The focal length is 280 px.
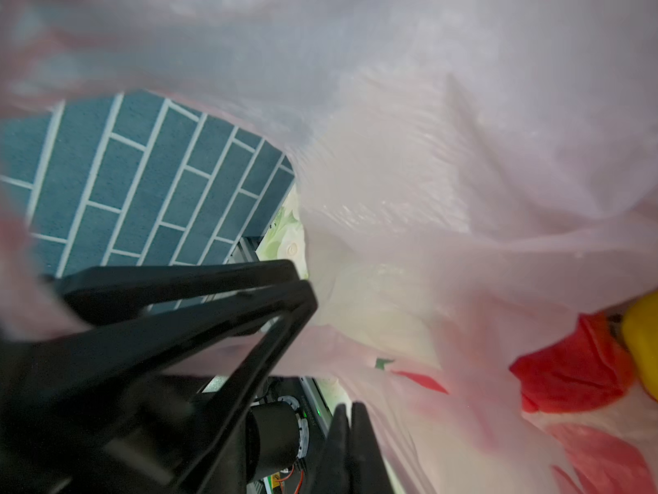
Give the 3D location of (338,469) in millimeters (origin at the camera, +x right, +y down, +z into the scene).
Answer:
(2, 50, 64)

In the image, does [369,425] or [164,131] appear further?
[164,131]

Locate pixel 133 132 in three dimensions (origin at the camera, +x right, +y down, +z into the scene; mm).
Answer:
(-242, -132, 368)

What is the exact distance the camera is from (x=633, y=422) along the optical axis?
5.53 inches

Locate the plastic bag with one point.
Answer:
[480,192]

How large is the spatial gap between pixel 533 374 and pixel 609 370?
3.1 centimetres

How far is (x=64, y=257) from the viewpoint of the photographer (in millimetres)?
417

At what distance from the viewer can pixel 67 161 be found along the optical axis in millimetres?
356

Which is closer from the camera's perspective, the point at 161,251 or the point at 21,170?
the point at 21,170

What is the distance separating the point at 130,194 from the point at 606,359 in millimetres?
509

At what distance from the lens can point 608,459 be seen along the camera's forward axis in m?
0.14

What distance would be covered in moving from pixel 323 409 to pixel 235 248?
0.33 metres

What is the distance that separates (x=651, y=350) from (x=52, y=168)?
1.778 feet

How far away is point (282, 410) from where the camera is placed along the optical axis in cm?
29.5

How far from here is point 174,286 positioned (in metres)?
0.11

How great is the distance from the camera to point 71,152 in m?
0.35

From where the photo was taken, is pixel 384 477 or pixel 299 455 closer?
pixel 384 477

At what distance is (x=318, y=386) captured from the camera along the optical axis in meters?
0.32
